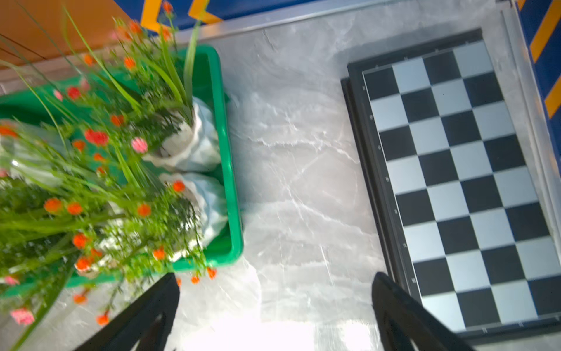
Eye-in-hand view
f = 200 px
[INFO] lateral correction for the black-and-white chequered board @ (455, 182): right
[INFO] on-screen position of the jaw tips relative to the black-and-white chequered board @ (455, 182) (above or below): below
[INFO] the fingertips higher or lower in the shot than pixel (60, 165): lower
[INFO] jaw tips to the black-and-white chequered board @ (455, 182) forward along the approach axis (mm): 132
